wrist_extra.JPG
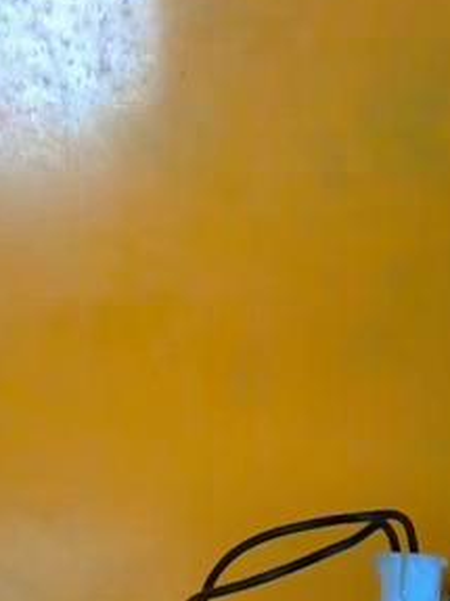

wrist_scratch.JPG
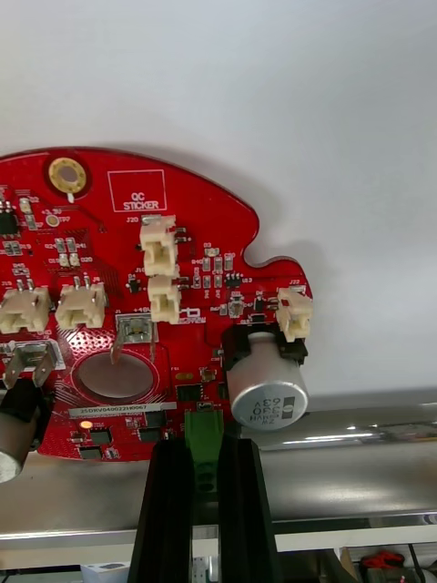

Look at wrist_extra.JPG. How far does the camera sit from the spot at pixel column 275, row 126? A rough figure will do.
Around 17 cm.
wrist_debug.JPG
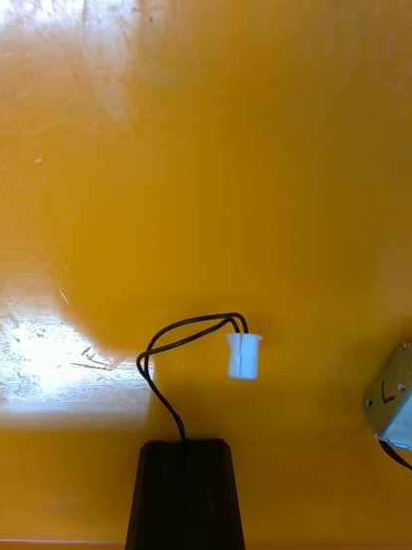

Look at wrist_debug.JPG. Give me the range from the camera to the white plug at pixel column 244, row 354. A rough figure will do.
It's about 9 cm away.
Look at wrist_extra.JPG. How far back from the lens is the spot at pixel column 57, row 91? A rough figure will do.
It's roughly 17 cm from the lens.
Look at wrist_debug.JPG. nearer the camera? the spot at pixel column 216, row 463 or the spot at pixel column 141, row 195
The spot at pixel column 141, row 195, I think.
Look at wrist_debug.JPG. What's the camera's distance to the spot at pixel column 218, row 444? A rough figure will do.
The spot at pixel column 218, row 444 sits about 10 cm away.
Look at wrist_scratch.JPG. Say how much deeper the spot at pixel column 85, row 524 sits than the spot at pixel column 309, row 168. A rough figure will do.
Roughly 4 cm farther from the camera.
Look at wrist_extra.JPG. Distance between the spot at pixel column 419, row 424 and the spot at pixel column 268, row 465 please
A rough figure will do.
The distance is about 4 cm.
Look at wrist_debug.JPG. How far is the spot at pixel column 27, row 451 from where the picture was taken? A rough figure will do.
Close to 10 cm.
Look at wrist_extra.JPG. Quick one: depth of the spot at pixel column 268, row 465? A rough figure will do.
About 19 cm.
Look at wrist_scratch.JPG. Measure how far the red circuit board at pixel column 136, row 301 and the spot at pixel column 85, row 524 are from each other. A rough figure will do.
About 8 cm.
